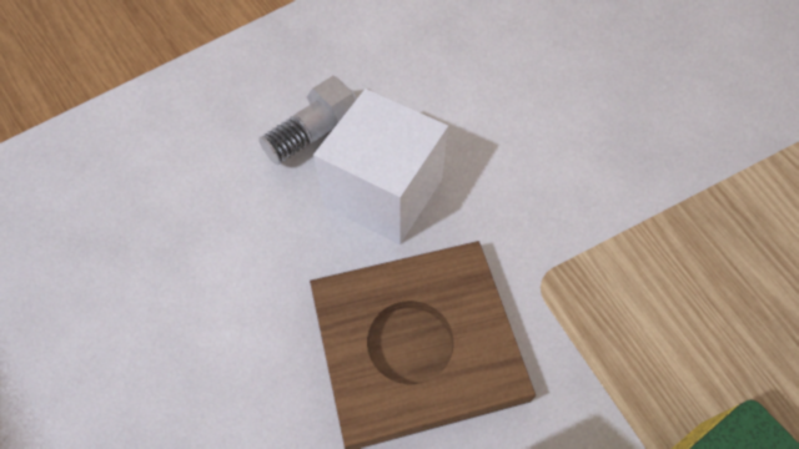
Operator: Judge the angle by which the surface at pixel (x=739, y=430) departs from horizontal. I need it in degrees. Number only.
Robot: 0
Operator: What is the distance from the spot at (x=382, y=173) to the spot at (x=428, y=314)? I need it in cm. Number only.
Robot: 6.1
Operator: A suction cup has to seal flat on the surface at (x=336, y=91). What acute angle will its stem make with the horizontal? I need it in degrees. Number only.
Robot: 90
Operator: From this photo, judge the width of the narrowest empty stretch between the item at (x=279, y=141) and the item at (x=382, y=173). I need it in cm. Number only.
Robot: 0.6
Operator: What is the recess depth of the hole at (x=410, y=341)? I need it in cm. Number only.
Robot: 0.8
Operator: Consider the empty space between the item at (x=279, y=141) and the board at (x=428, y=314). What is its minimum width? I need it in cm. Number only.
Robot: 6.1
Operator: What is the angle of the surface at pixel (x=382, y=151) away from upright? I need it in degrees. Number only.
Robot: 90
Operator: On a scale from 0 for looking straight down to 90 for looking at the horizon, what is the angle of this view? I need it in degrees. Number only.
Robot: 29
